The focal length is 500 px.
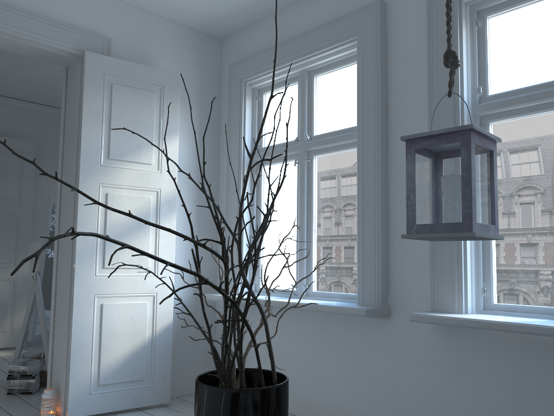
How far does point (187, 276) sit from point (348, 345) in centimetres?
140

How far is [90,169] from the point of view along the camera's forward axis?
129 inches

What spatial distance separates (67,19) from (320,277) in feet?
7.72

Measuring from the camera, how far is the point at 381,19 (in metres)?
2.96

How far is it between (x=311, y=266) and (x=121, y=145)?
1.51 metres

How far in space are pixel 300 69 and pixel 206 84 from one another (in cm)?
91

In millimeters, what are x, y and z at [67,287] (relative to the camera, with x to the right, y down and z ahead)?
(-1338, 507, 3224)

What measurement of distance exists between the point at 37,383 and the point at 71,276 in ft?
3.79

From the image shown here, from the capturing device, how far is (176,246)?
3.75 m

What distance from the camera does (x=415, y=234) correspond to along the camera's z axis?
150cm

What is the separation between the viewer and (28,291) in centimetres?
584

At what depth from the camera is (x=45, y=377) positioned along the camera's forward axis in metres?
3.89

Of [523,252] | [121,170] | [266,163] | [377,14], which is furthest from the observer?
[266,163]

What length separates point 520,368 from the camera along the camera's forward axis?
228 centimetres

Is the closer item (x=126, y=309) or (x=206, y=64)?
(x=126, y=309)

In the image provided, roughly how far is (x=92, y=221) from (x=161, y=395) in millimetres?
1266

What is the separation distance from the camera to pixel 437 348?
8.47ft

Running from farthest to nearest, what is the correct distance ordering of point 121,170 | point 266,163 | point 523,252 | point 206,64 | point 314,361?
point 206,64 → point 266,163 → point 121,170 → point 314,361 → point 523,252

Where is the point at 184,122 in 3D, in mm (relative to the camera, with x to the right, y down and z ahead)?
(-711, -654, 3879)

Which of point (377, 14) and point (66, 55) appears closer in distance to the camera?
point (377, 14)

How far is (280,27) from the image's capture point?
3.68m

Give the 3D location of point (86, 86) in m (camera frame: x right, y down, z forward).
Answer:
(-1.24, -0.79, 3.30)

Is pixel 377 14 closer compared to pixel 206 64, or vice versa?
pixel 377 14
